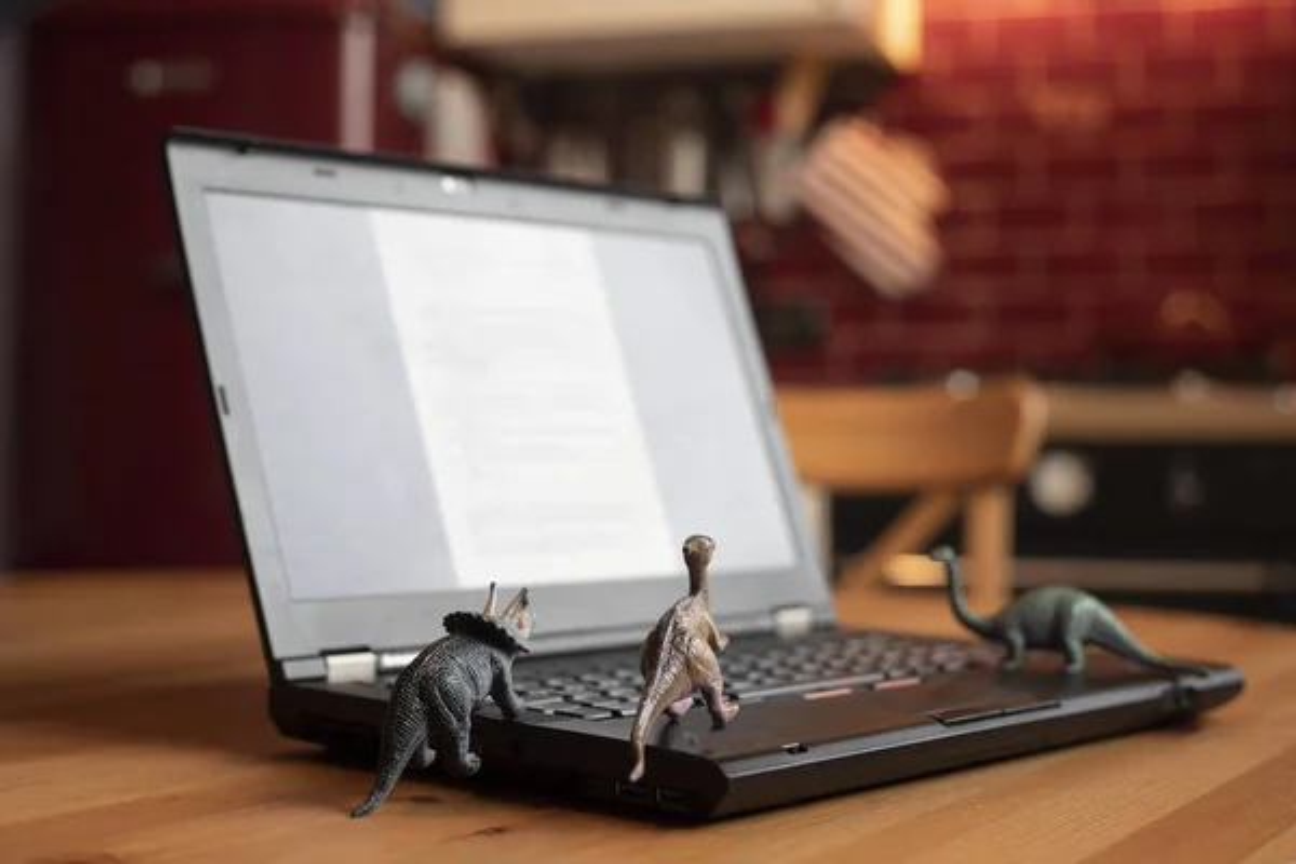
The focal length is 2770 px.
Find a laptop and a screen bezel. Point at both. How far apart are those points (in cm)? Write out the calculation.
Laptop: pixel (554, 484), depth: about 132.1 cm
Screen bezel: pixel (443, 195), depth: about 136.1 cm
Offset across the image: about 15.2 cm
Depth offset = 136.1 - 132.1 = 4.0 cm
Distance = sqrt(offset across the image^2 + depth offset^2) = sqrt(15.2^2 + 4.0^2) = 15.7 cm
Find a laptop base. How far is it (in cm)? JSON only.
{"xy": [789, 733], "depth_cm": 102.6}
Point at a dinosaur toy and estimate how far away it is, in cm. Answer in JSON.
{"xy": [1050, 625], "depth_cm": 122.5}
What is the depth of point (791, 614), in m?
1.409
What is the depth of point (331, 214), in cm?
130.2
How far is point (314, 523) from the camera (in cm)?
120.4
